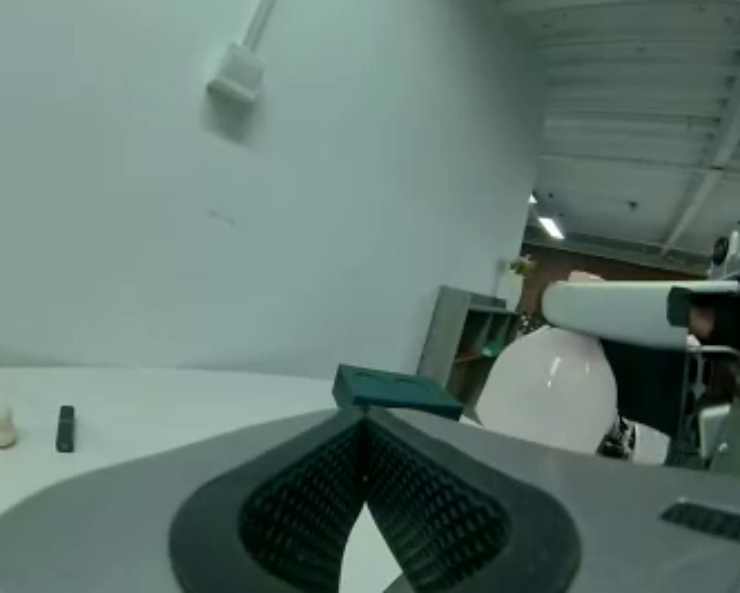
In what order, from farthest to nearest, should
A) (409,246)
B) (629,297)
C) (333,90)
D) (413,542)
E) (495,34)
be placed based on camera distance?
(495,34)
(409,246)
(333,90)
(629,297)
(413,542)

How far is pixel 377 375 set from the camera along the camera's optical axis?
775mm

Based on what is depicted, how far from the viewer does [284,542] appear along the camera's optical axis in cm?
7.1

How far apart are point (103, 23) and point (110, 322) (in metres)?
0.514

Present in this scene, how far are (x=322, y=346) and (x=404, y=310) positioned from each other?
38.8cm

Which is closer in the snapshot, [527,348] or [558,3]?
[527,348]

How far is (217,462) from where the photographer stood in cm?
7.5

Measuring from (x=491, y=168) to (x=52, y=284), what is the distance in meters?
1.652

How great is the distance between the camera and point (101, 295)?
495mm

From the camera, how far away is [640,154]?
244.4 cm

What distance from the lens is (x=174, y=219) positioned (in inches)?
21.83

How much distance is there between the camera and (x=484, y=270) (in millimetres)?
1715

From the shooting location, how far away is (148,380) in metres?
0.560

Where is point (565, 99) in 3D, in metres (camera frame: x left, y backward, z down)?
(-1.532, -2.110, -1.466)

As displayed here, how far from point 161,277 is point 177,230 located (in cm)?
9.3

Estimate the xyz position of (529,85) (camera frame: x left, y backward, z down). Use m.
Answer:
(-0.994, -1.694, -1.251)

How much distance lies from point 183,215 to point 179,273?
112 millimetres

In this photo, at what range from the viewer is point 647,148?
2.299 metres

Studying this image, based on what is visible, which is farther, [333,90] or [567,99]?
[567,99]

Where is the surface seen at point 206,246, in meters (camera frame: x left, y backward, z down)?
(0.323, -0.617, -0.092)

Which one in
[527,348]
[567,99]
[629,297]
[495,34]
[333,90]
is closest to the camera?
[629,297]

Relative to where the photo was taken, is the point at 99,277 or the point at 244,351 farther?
the point at 244,351
